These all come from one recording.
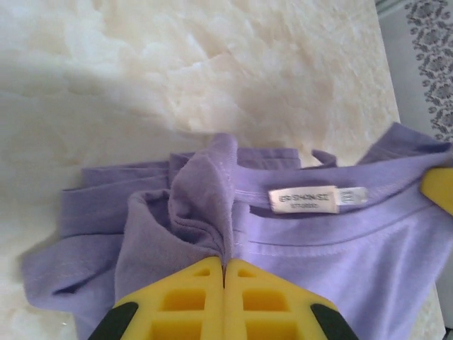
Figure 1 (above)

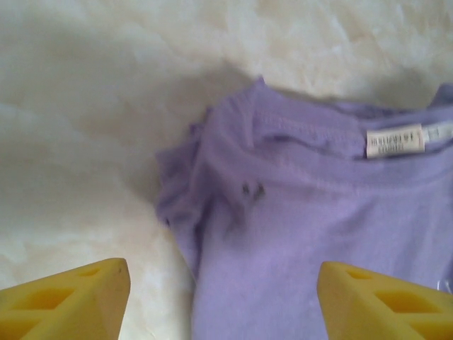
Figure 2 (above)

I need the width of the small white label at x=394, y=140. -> 0.017 meters
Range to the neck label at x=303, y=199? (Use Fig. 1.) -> 0.171 meters
